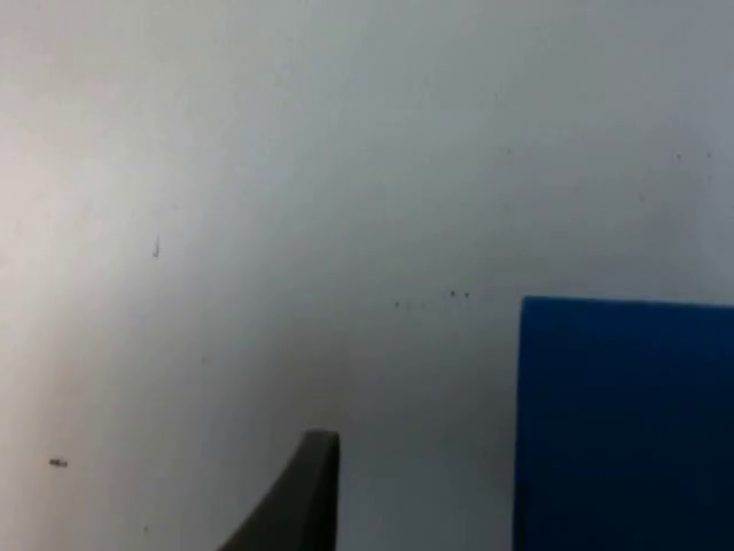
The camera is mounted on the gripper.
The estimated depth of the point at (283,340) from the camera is 204 mm.
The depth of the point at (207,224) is 215 mm.
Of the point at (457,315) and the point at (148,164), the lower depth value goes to the point at (457,315).
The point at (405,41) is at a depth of 198 mm.
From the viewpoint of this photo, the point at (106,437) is 220 mm away.
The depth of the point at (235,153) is 213 mm.
